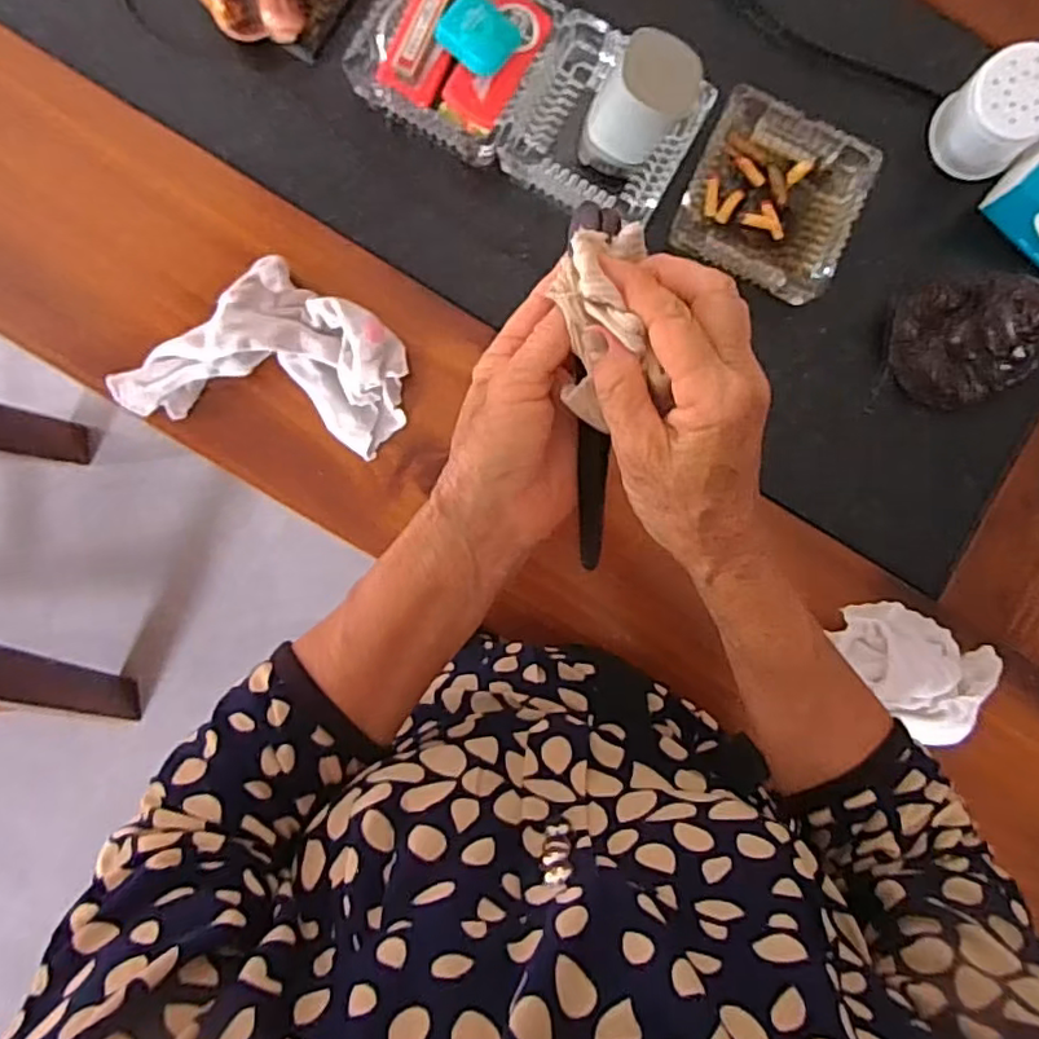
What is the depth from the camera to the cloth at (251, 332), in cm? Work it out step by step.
Edges: (108, 376), (399, 431)
Physical span parallel to the image plane: about 20.7 cm
Span in pixels = sqrt((399 - 108)^2 + (431 - 376)^2) = 296 px
Focal length: about 750 px
Depth = focal length * physical span / span in pixels = 750 * 20.7 / 296 = 52.4 cm
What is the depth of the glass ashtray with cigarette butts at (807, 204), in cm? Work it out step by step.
Edges: (820, 120), (742, 281)
Physical span parallel to the image plane: about 13.2 cm
Span in pixels = sqrt((820 - 742)^2 + (281 - 120)^2) = 179 px
Depth = focal length * physical span / span in pixels = 750 * 13.2 / 179 = 55.3 cm
